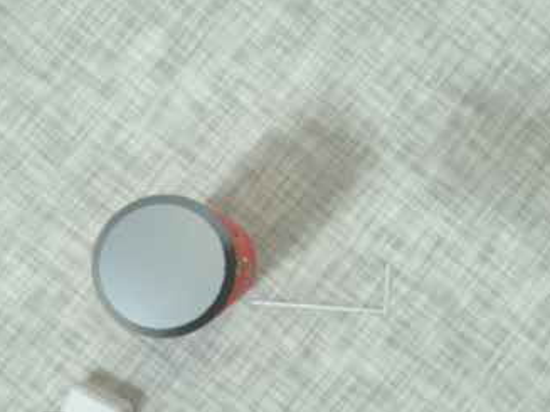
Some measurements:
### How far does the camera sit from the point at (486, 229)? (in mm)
Close to 377 mm.

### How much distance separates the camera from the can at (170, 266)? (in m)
0.246 m from the camera.

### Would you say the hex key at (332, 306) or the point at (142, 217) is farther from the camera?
My answer is the hex key at (332, 306).

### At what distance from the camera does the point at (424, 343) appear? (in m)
That's 0.373 m.

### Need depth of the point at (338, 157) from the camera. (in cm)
It's roughly 38.2 cm from the lens.

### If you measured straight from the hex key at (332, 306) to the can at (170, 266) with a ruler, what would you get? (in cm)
My estimate is 14.9 cm.

